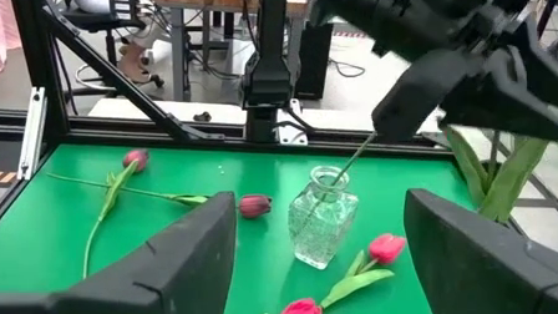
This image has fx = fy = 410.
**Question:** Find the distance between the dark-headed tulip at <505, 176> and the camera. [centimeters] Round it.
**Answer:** Approximately 34 cm.

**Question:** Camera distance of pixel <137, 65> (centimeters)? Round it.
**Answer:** Somewhere near 252 cm.

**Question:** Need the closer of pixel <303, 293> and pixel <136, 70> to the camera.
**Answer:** Pixel <303, 293>, by the look of it.

